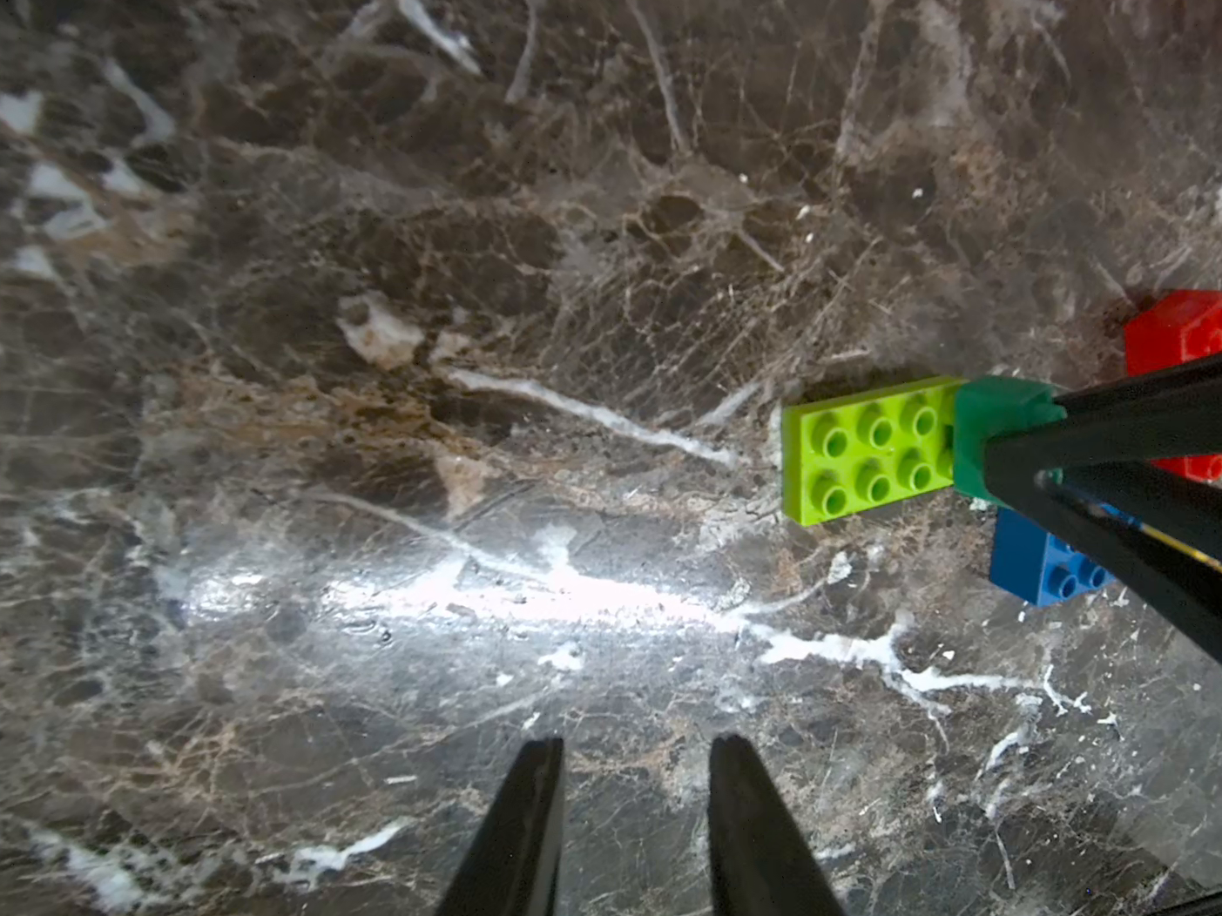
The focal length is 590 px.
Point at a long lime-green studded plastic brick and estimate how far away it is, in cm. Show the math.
Location: (865, 447)
Edge pixels: (863, 392), (885, 503)
Apparent size = sqrt((885 - 863)^2 + (503 - 392)^2) = 113 px
Actual size ≈ 3.2 cm
Depth = focal length * actual size / apparent size = 590 * 3.2 / 113 = 16.7 cm
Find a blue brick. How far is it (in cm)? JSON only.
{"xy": [1039, 570], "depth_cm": 20.2}
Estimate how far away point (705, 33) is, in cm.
13.8
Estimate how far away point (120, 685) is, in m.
0.12
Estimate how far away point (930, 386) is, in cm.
17.7
